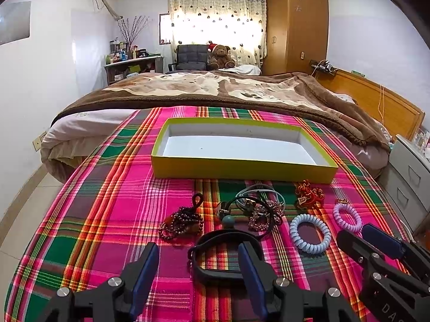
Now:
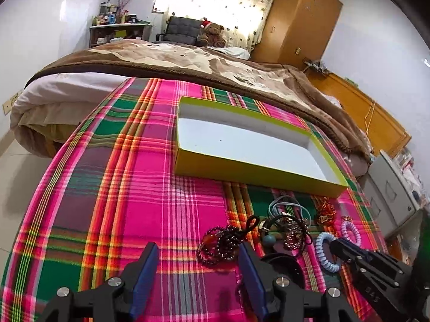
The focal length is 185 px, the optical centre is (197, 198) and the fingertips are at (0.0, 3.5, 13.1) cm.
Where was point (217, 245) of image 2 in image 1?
[172, 223]
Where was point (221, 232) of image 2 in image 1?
[177, 213]
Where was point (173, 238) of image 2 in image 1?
[143, 220]
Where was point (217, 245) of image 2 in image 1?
[173, 223]
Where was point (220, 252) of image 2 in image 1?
[174, 228]
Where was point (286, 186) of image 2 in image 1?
[264, 177]
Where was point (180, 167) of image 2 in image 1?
[156, 171]
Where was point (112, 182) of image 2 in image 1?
[108, 187]
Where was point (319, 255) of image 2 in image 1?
[292, 235]
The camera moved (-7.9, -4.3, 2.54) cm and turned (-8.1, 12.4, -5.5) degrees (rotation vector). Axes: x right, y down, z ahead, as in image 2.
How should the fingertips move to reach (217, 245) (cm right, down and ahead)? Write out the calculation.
Match in image 1: (172, 223)
Lens distortion: small
With the camera's turn undone = (172, 223) rotated by (8.1, -12.4, 5.5) degrees = (129, 193)
Disparity in x = 129 - 217 = -88 px
Pixels from centre = 129 - 197 = -68 px
Depth = (focal length * move right - pixels from centre * move ahead) / disparity = (185 * (-7.9) - (-68) * 2.54) / (-88) = (-1461.5 - (-172.72)) / (-88) = -1288.78 / (-88) = 14.6 cm
Right of the camera: about 1.6 cm
Down from the camera: about 3.9 cm
Offset = (right, down, depth) - fingertips = (1.6, 3.9, 14.6) - (0.0, 3.5, 13.1) = (1.6, 0.4, 1.5) cm
Is that point where the fingertips would close? maybe
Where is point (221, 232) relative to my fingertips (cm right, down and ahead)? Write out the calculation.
Match in image 1: (177, 213)
Lens distortion: small
With the camera's turn undone = (177, 213) rotated by (8.1, -12.4, 5.5) degrees = (135, 183)
Disparity in x = 135 - 221 = -86 px
Pixels from centre = 135 - 197 = -62 px
Depth = (focal length * move right - pixels from centre * move ahead) / disparity = (185 * (-7.9) - (-62) * 2.54) / (-86) = (-1461.5 - (-157.48)) / (-86) = -1304.02 / (-86) = 15.2 cm
Right of the camera = (x - centre x) * depth / focal length = (221 - 197) * 15.2 / 185 = 2.0 cm
Down from the camera = (y - centre y) * depth / focal length = (232 - 198) * 15.2 / 185 = 2.8 cm
Offset = (right, down, depth) - fingertips = (2.0, 2.8, 15.2) - (0.0, 3.5, 13.1) = (2.0, -0.7, 2.1) cm
Is that point where the fingertips would close? no
